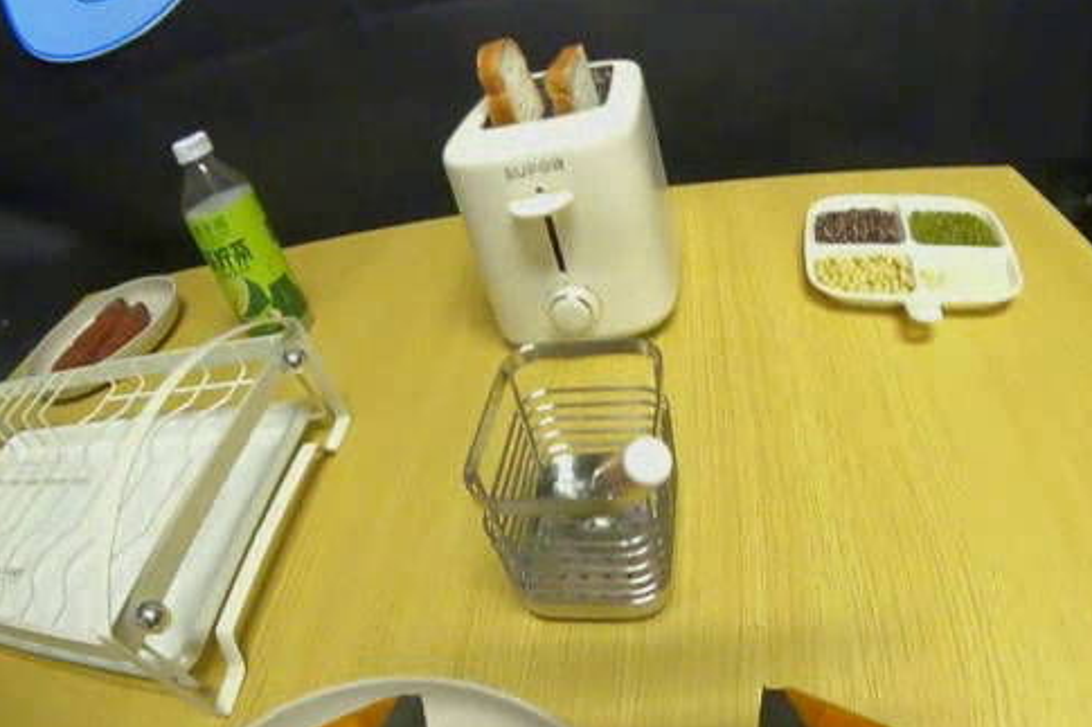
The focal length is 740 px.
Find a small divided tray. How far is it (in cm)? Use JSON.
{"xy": [908, 253], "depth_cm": 45.8}
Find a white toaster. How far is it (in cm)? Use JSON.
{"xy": [559, 181], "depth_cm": 39.6}
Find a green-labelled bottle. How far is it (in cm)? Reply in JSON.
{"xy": [228, 226], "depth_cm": 49.9}
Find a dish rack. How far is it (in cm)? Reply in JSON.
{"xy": [79, 518], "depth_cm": 44.0}
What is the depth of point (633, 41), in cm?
65.4
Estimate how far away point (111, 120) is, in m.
0.679
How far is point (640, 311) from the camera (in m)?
0.461
